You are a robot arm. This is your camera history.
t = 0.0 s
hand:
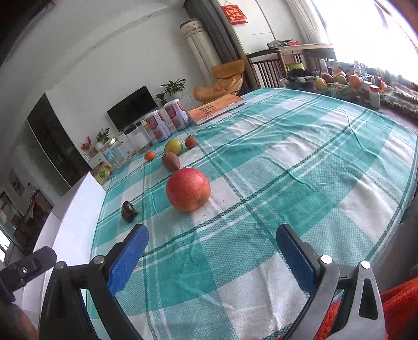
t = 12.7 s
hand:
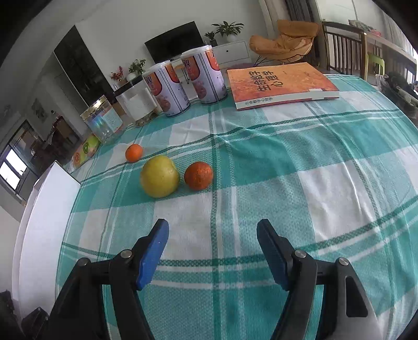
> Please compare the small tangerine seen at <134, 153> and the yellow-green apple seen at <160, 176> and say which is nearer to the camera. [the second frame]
The yellow-green apple.
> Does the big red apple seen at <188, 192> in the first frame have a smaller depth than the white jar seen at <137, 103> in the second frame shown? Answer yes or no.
Yes.
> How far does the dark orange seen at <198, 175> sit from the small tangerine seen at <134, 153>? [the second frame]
15.8 cm.
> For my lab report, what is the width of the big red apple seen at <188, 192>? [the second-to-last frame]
6.6 cm.
